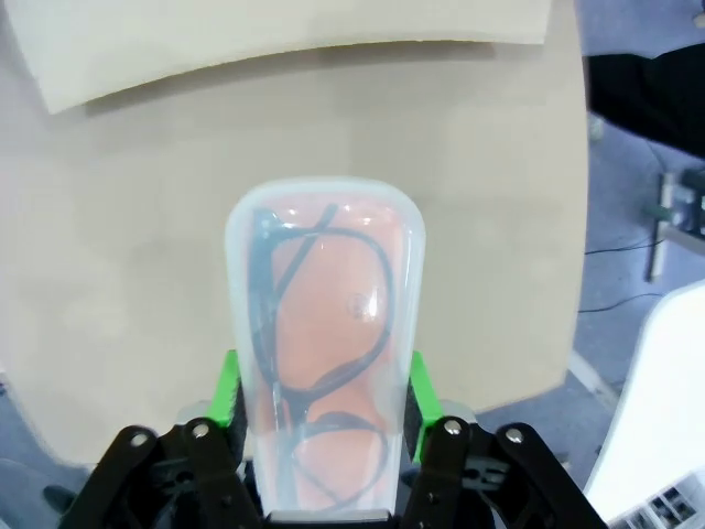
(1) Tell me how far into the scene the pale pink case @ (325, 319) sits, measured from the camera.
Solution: About 123 mm from the camera.
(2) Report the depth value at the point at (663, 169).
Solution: I'd say 1287 mm.
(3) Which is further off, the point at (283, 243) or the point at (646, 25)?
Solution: That's the point at (646, 25).
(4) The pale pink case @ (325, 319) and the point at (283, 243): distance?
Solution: Somewhere around 27 mm.
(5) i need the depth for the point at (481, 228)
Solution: I'd say 305 mm.
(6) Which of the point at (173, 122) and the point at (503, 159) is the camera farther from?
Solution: The point at (503, 159) lies farther out.
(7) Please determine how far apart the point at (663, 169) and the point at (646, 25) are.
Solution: Just about 613 mm.
